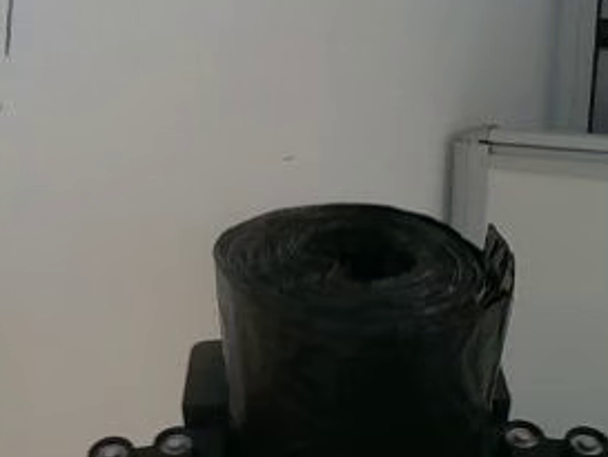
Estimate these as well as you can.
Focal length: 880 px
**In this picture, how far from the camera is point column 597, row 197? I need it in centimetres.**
77.4 cm.

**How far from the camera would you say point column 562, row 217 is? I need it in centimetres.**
79.5 cm.

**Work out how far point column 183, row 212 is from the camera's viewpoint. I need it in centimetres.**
49.7 cm.

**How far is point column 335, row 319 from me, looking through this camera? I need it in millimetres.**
131 mm.

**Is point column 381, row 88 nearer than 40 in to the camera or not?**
Yes.

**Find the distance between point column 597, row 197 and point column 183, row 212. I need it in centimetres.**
43.0 cm.

